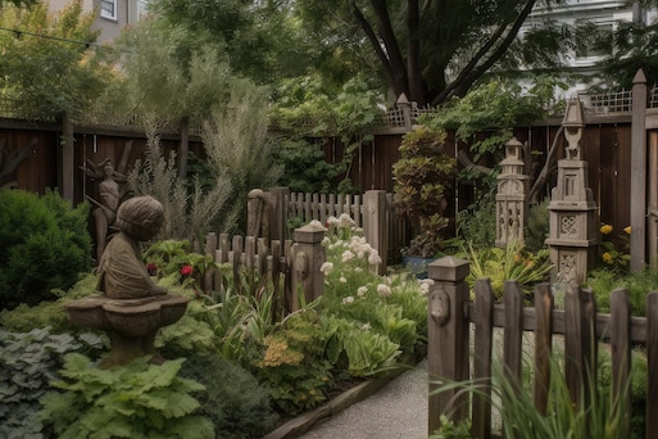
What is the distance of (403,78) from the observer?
45.4 ft

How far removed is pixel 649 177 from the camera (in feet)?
27.5

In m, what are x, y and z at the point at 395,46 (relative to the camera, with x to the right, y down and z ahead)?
(1.24, -3.20, 13.63)

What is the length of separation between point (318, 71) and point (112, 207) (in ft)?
25.5

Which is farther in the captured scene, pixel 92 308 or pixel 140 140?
pixel 140 140

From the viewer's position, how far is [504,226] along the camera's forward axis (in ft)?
28.6

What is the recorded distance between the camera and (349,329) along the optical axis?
18.2 ft

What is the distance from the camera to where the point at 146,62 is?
9872mm

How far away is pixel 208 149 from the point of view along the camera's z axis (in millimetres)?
10197

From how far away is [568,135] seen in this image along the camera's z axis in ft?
26.9

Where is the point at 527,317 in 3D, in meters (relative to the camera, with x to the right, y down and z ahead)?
(0.90, 0.44, 3.33)

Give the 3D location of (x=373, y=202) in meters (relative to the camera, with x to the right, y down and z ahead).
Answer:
(0.56, -0.22, 9.20)

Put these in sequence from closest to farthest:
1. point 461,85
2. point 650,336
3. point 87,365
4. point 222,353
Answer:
1. point 650,336
2. point 87,365
3. point 222,353
4. point 461,85

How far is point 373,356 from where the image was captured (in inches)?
213

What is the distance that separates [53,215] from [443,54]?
8.18 m

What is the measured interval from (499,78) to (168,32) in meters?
7.08

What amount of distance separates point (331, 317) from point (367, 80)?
10.7 metres

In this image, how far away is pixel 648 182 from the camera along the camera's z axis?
839 cm

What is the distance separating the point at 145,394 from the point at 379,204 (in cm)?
602

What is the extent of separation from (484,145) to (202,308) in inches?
225

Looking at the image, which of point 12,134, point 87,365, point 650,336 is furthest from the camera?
point 12,134

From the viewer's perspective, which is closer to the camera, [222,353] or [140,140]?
[222,353]

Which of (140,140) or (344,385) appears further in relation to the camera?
(140,140)
